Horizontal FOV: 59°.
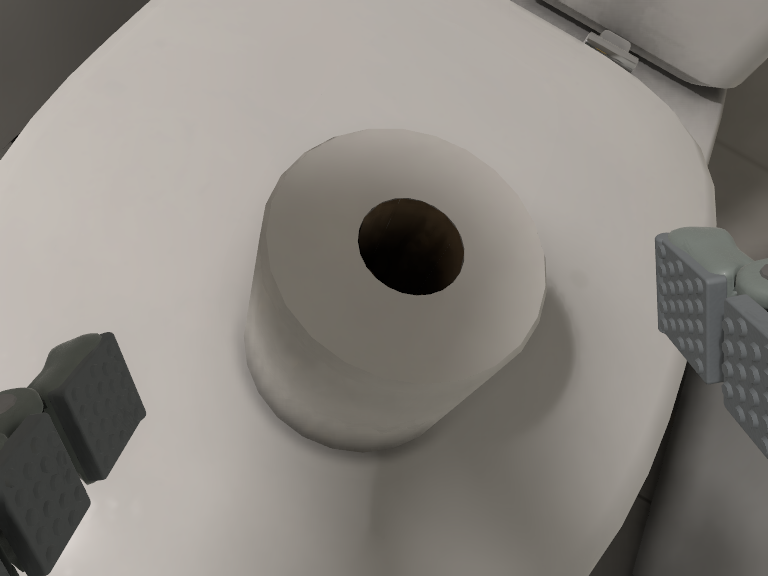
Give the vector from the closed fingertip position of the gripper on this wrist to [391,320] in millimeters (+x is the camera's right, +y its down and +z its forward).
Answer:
(2, 2, 81)

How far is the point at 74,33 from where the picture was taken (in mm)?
730

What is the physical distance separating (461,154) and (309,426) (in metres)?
0.13

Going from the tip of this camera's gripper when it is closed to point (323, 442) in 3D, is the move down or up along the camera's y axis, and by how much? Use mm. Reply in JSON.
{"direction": "down", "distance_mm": 59}

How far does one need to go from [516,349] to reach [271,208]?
99mm

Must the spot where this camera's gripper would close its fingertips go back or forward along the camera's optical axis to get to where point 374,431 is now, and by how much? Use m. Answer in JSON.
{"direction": "forward", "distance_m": 0.123}

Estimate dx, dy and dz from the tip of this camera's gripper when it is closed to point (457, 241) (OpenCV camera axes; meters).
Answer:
(0.027, -0.026, 0.105)

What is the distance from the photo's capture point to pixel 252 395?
307mm

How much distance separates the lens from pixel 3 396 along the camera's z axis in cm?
12.8

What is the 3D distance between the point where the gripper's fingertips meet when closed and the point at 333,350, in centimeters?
7.4

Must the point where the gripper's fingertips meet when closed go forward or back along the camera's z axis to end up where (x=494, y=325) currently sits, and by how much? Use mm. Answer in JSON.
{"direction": "forward", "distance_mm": 90}

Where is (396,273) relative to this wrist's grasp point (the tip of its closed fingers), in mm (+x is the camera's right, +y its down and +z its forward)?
(5, -15, 154)

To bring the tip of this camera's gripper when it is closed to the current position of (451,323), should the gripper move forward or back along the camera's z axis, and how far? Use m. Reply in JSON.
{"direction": "forward", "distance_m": 0.086}

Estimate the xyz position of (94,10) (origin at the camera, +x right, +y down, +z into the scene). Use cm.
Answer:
(-31.4, -30.1, 74.1)

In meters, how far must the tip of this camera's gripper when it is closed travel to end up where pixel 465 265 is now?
0.10

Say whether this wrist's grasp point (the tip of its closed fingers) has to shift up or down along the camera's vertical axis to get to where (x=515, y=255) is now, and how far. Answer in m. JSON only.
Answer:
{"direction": "up", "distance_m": 0.021}

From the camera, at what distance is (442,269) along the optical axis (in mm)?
271

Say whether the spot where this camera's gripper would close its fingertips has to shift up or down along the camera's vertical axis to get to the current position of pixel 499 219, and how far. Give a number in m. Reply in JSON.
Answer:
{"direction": "up", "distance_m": 0.035}

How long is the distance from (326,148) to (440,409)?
10.7 centimetres

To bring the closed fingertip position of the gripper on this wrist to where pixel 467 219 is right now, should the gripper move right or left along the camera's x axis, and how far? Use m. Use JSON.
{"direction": "right", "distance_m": 0.031}
